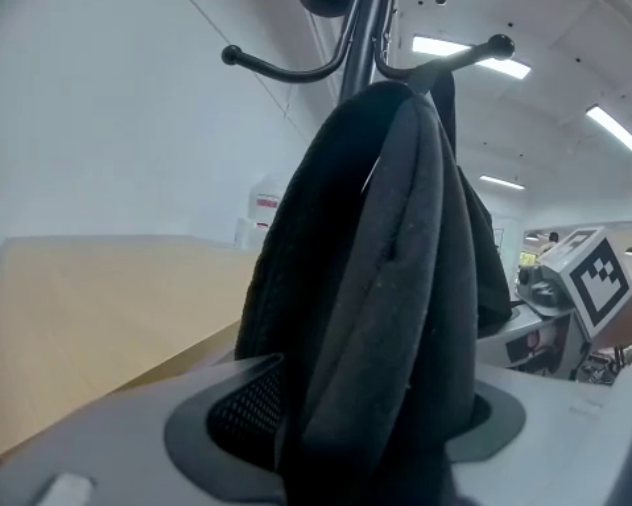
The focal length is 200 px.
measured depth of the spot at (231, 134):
137 cm.
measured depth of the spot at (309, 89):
224 cm.
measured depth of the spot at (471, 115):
256 cm.
